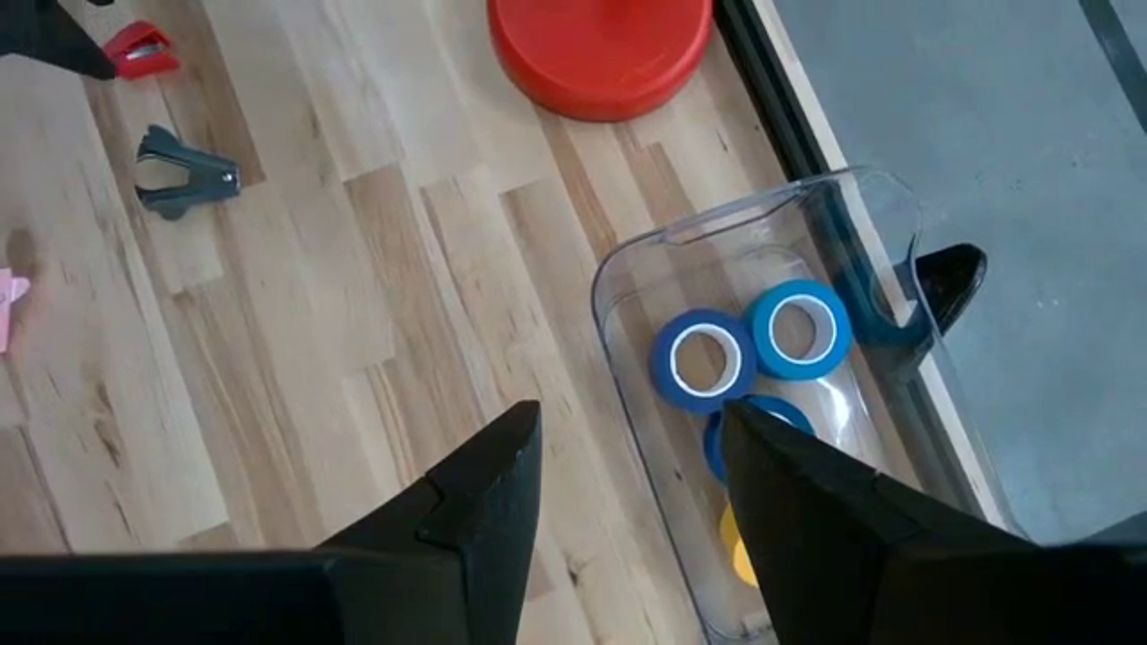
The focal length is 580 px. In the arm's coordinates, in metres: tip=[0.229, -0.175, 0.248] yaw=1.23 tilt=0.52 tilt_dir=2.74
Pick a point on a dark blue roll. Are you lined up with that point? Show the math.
Dark blue roll: at (710, 323)
Where the gripper would land: (584, 417)
Offset right in the picture ≈ 0.074 m
Offset up in the picture ≈ 0.056 m
Picture right, in the arm's axes = (cos(yaw), sin(yaw)) = (cos(1.23), sin(1.23)) = (0.334, 0.942)
Picture up, in the arm's axes = (-sin(yaw), cos(yaw)) = (-0.942, 0.334)
Move = offset right × picture right + offset up × picture up = 0.074 × (0.334, 0.942) + 0.056 × (-0.942, 0.334) = (-0.028, 0.088) m
Target = tip + move = (0.229, -0.175) + (-0.028, 0.088) = (0.201, -0.087) m
Length of the move = √((-0.028)² + 0.088²) = 0.092 m
Lined up (within 0.02 m)? 0.092 ≥ 0.02, so no
